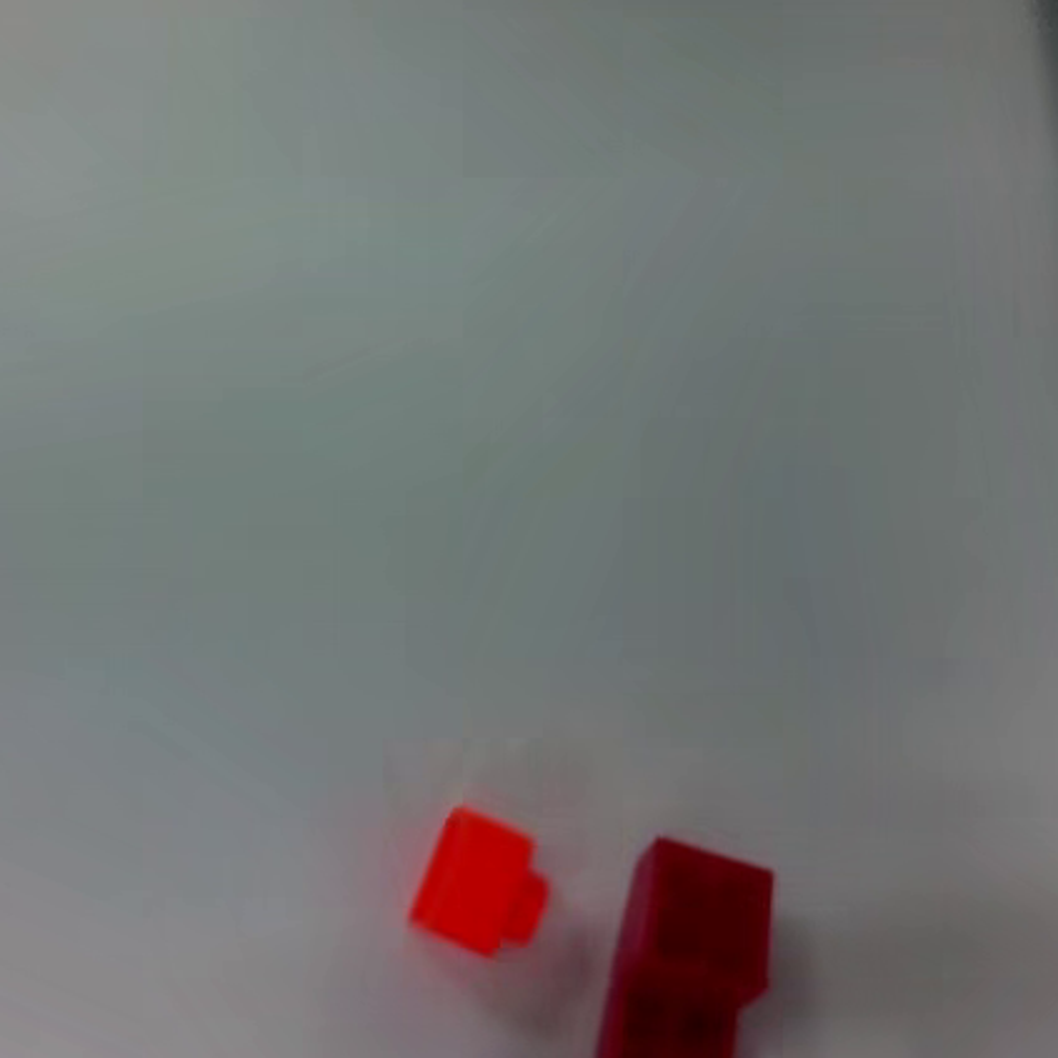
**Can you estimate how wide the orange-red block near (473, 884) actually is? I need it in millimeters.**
roughly 16 millimeters

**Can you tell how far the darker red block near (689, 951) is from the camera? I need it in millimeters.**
roughly 198 millimeters

